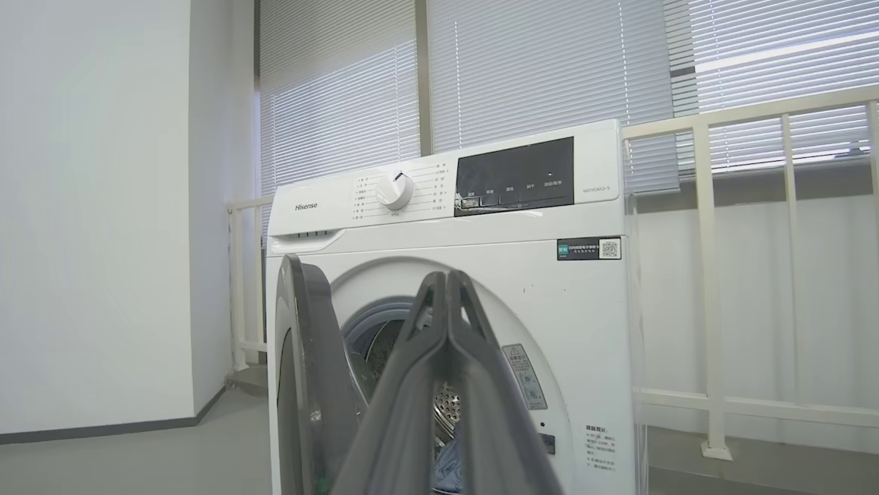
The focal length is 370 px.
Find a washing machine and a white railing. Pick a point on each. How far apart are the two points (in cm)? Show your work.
Washing machine: pixel (500, 211), depth: about 42.8 cm
White railing: pixel (720, 405), depth: about 97.4 cm
Difference across the image: about 85.1 cm
Depth difference = 97.4 - 42.8 = 54.6 cm
Distance = sqrt(difference across the image^2 + depth difference^2) = sqrt(85.1^2 + 54.6^2) = 101.1 cm
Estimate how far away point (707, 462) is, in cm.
95.1
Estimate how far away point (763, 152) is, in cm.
92.1
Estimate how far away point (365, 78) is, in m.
1.517
